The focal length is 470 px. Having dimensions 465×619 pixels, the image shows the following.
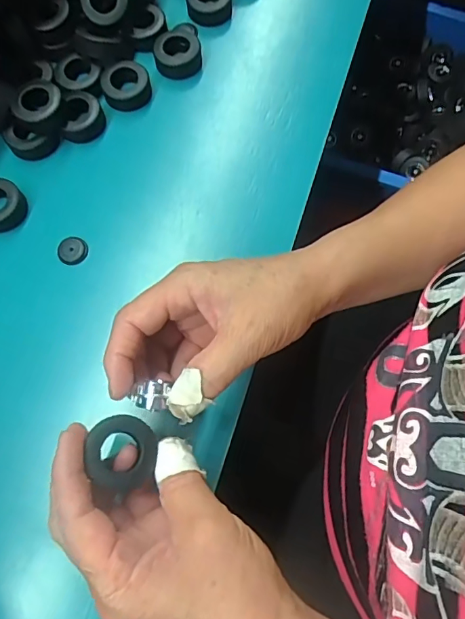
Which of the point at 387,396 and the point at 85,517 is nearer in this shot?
the point at 85,517

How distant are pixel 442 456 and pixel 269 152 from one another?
24.8 centimetres

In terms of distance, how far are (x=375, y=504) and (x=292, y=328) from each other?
12.5 centimetres

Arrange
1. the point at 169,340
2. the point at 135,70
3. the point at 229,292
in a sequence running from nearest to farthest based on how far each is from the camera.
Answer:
the point at 229,292 → the point at 169,340 → the point at 135,70

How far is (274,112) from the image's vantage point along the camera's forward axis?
1.256ft

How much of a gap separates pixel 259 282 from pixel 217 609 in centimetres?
15.5

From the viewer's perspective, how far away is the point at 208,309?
10.07 inches

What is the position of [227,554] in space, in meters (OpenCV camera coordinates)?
(-0.002, 0.108, 0.206)

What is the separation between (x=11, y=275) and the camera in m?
0.351

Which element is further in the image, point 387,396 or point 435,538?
point 387,396

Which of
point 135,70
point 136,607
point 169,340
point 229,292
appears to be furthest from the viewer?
point 135,70

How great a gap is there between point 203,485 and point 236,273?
111 mm

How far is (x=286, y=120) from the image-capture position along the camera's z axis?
0.370m

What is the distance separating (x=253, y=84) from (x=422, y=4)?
1.608 feet

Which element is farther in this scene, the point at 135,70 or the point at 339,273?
the point at 135,70

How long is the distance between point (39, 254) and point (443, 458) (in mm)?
301

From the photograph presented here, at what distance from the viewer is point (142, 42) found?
1.311 ft

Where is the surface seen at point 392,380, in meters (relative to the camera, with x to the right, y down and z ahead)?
(0.107, 0.047, 0.312)

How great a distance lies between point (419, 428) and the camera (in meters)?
0.238

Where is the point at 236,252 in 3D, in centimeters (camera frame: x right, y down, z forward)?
(0.3, -4.1, 33.9)

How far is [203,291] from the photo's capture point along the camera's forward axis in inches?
9.95

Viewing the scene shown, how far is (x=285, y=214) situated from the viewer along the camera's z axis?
33.7 centimetres

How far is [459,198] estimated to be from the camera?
304 mm
